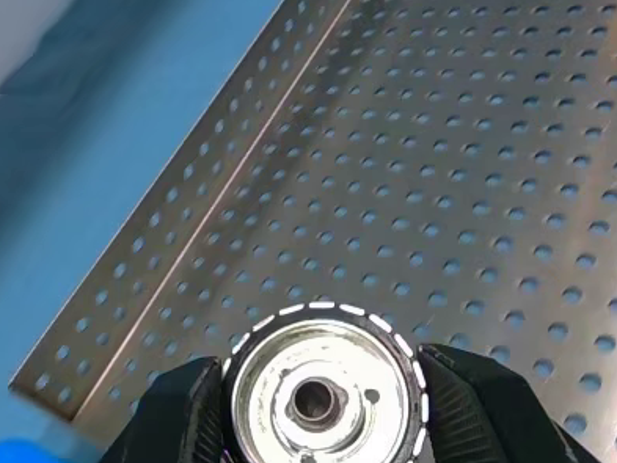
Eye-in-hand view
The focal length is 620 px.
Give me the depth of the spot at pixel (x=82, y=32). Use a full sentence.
Measured from the camera, the spot at pixel (x=82, y=32) is 50.0 cm away.
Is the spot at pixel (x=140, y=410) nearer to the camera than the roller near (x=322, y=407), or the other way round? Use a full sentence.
Of the roller near (x=322, y=407) and the spot at pixel (x=140, y=410), the one in front from the camera's view is the spot at pixel (x=140, y=410).
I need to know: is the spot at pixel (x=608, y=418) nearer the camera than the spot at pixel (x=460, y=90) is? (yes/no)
yes
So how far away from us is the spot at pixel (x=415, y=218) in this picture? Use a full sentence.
The distance from the camera to the spot at pixel (x=415, y=218) comes out to 28.6 cm.
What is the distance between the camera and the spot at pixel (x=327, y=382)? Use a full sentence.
Seen from the camera, the spot at pixel (x=327, y=382) lies at a depth of 10.4 cm.
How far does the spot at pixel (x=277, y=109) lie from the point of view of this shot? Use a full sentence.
The camera is separated from the spot at pixel (x=277, y=109) by 35.4 cm.
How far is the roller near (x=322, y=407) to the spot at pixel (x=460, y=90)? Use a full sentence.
The segment joining the roller near (x=322, y=407) and the spot at pixel (x=460, y=90) has a length of 25.3 cm.
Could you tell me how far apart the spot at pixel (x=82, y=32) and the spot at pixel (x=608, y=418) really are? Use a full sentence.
The spot at pixel (x=82, y=32) and the spot at pixel (x=608, y=418) sit about 46.7 cm from each other.
